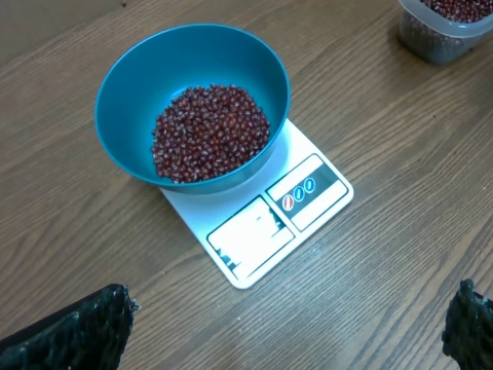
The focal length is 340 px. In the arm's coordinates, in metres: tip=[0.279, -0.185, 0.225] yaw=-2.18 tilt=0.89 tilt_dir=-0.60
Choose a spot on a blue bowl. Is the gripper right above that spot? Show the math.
Blue bowl: at (193, 56)
Going straight down, the gripper lands at: (295, 327)
Error right in the picture: about -0.104 m
Error up in the picture: about 0.252 m
Picture right, in the arm's axes = (cos(yaw), sin(yaw)) = (cos(-2.18), sin(-2.18)) = (-0.572, -0.820)
Picture up, in the arm's axes = (-sin(yaw), cos(yaw)) = (0.820, -0.572)
Move = error right * picture right + error up * picture up = -0.104 * (-0.572, -0.820) + 0.252 * (0.820, -0.572) = (0.266, -0.059) m
Target = tip + move = (0.279, -0.185) + (0.266, -0.059) = (0.545, -0.244) m
Length of the move = sqrt(0.266^2 + (-0.059)^2) = 0.272 m
Lined up (within 0.02 m)? 0.272 >= 0.02, so no
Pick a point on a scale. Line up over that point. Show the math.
Scale: at (253, 221)
Going straight down, the gripper lands at: (295, 327)
Error right in the picture: about -0.041 m
Error up in the picture: about 0.096 m
Picture right, in the arm's axes = (cos(yaw), sin(yaw)) = (cos(-2.18), sin(-2.18)) = (-0.572, -0.820)
Picture up, in the arm's axes = (-sin(yaw), cos(yaw)) = (0.820, -0.572)
Move = error right * picture right + error up * picture up = -0.041 * (-0.572, -0.820) + 0.096 * (0.820, -0.572) = (0.102, -0.021) m
Target = tip + move = (0.279, -0.185) + (0.102, -0.021) = (0.381, -0.206) m
Length of the move = sqrt(0.102^2 + (-0.021)^2) = 0.104 m
Lined up before the move (within 0.02 m)? 0.104 >= 0.02, so no
